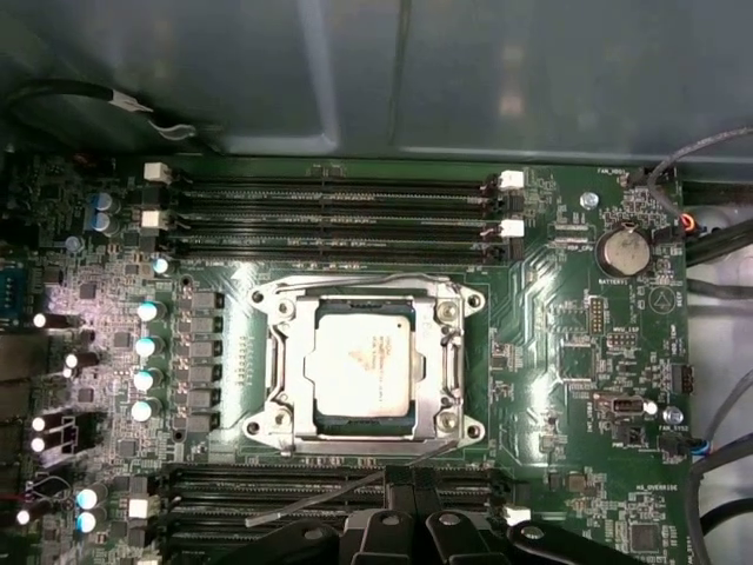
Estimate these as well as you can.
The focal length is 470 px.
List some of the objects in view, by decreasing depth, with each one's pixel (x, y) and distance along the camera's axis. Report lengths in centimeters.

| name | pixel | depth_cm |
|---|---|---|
| black cable | [695, 286] | 21.8 |
| black cable | [727, 511] | 20.4 |
| green motherboard | [574, 370] | 20.3 |
| cylindrical capacitor | [104, 201] | 19.7 |
| cylindrical capacitor | [104, 224] | 19.6 |
| cylindrical capacitor | [160, 266] | 19.5 |
| black cable | [660, 197] | 19.4 |
| cylindrical capacitor | [148, 311] | 19.4 |
| metal CPU socket frame | [361, 365] | 19.3 |
| cylindrical capacitor | [145, 347] | 19.2 |
| cylindrical capacitor | [144, 380] | 19.1 |
| cylindrical capacitor | [41, 507] | 19.0 |
| cylindrical capacitor | [141, 411] | 19.0 |
| cylindrical capacitor | [79, 359] | 19.0 |
| cylindrical capacitor | [50, 421] | 18.9 |
| cylindrical capacitor | [41, 320] | 18.9 |
| cylindrical capacitor | [88, 498] | 18.7 |
| cylindrical capacitor | [87, 522] | 18.6 |
| cylindrical capacitor | [39, 444] | 18.4 |
| black cable | [717, 463] | 17.6 |

